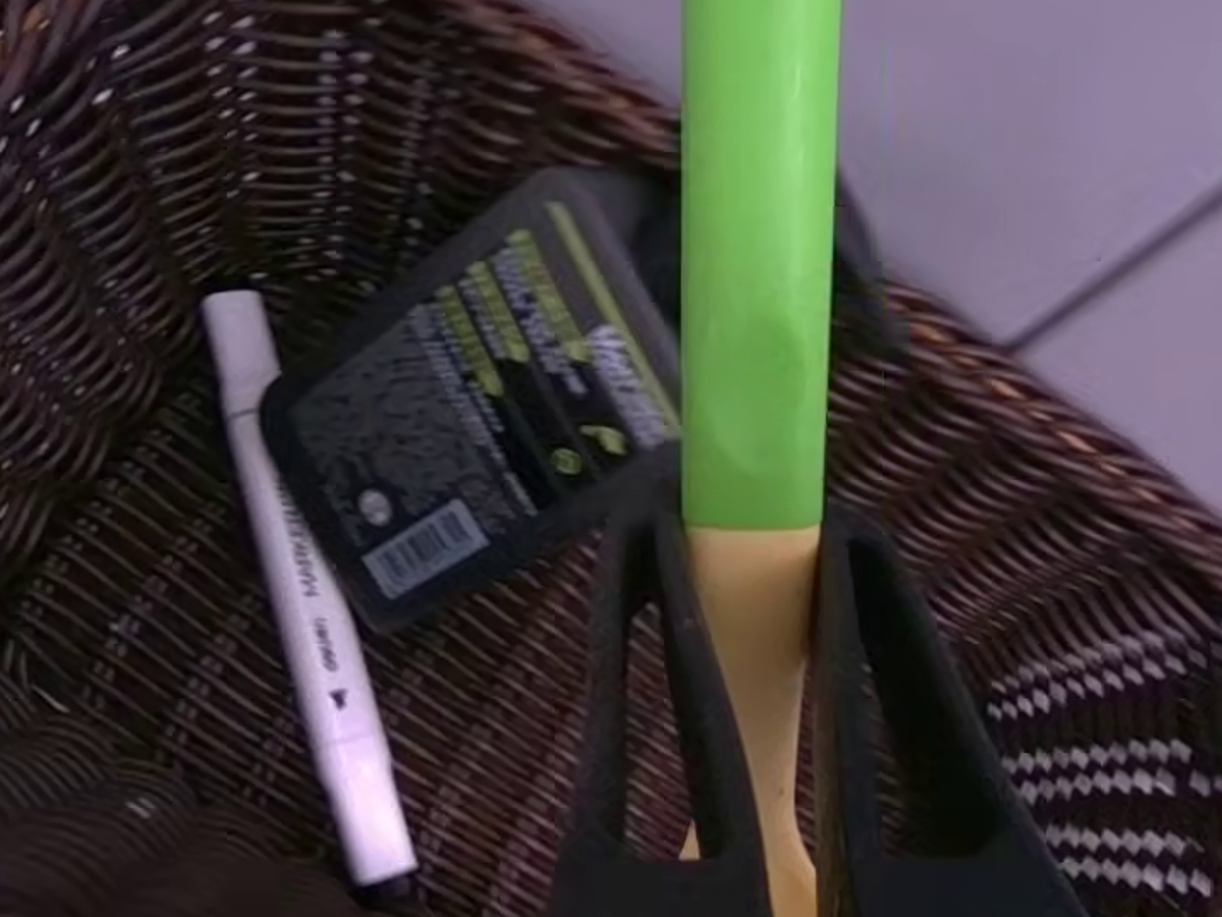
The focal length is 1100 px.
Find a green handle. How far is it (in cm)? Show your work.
Position in the image: (736, 388)
Endpoints: (683, 230), (832, 231)
Size in pixels = √((832 − 683)² + (231 − 230)²) = 149 px
Physical size ≈ 1.6 cm
Depth = focal length × physical size ÷ size in pixels = 1100 × 1.6 ÷ 149 = 11.8 cm
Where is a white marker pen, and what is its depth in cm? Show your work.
Position in the image: (318, 630)
Endpoints: (222, 292), (389, 889)
Size in pixels = √((389 − 222)² + (889 − 292)²) = 620 px
Physical size ≈ 14.8 cm
Depth = focal length × physical size ÷ size in pixels = 1100 × 14.8 ÷ 620 = 26.3 cm
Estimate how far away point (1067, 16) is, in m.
0.190
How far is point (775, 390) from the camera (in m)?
0.122
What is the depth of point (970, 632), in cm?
31.2
